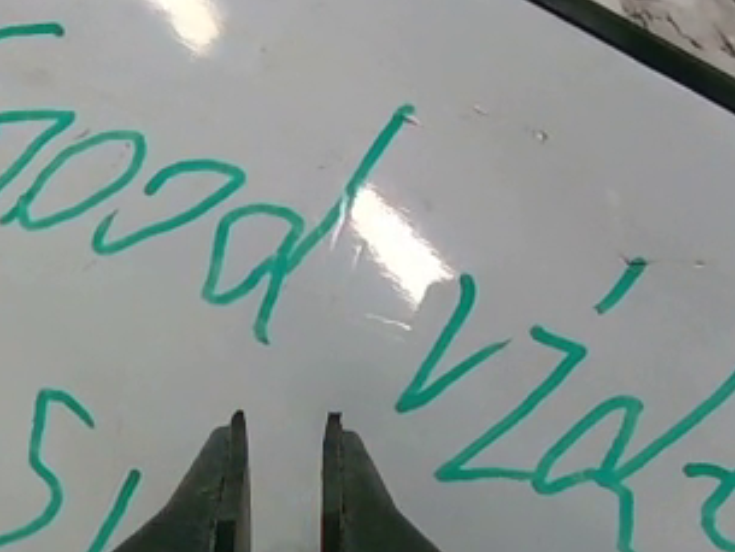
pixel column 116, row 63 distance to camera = 8.0 inches
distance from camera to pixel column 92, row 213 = 8.1 inches
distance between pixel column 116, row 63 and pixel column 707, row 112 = 4.8 inches
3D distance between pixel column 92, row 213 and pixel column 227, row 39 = 1.9 inches
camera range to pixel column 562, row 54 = 7.4 inches
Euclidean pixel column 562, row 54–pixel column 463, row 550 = 4.0 inches
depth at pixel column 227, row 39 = 7.8 inches
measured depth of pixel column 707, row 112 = 7.3 inches
